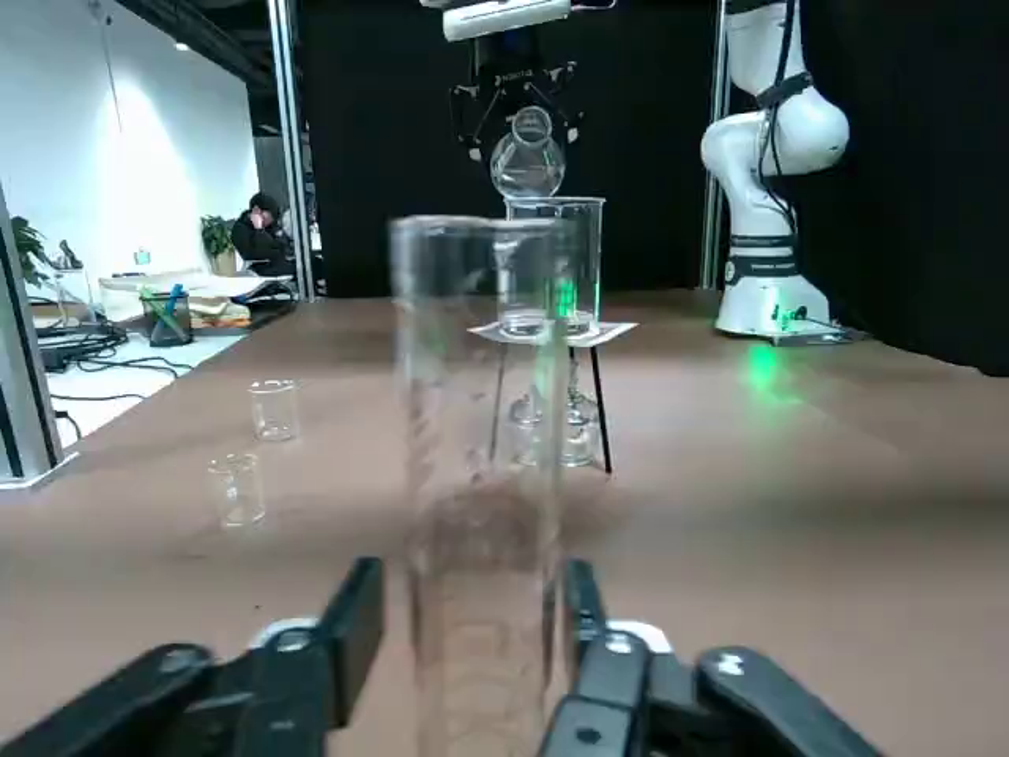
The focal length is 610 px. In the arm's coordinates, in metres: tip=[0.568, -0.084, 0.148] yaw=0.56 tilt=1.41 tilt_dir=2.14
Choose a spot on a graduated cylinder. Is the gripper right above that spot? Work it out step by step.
Graduated cylinder: pixel (475, 472)
Going straight down, the gripper lands at: (474, 585)
Offset right in the image ~ 0.004 m
Offset up in the image ~ -0.025 m, after correcting for the viewing angle (in raw pixels, the point is above the landing spot)
Image right, in the arm's axes = (cos(yaw), sin(yaw)) = (cos(0.56), sin(0.56)) = (0.847, 0.531)
Image up, in the arm's axes = (-sin(yaw), cos(yaw)) = (-0.531, 0.847)
Move = offset right * image right + offset up * image up = 0.004 * (0.847, 0.531) + (-0.025) * (-0.531, 0.847) = (0.017, -0.019) m
Target = tip + move = (0.568, -0.084) + (0.017, -0.019) = (0.585, -0.103) m
Length of the move = sqrt(0.017**2 + (-0.019)**2) = 0.025 m
Lined up (within 0.02 m)? 0.025 >= 0.02, so no
